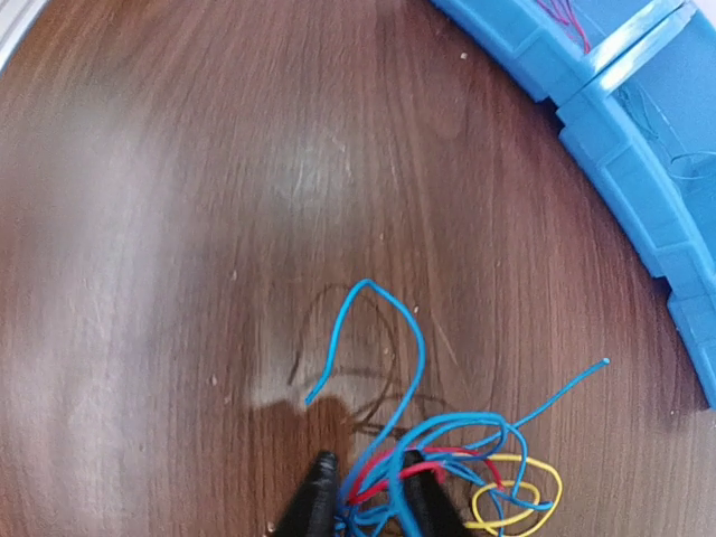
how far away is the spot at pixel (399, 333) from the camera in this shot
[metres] 0.159 m.
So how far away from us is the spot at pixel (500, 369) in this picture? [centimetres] 16.9 cm.
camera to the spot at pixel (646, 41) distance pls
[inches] 5.5 in.
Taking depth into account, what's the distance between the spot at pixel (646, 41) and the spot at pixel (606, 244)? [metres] 0.130 m.
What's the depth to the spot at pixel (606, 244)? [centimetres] 21.4 cm.
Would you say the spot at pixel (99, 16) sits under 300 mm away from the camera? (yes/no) Yes.
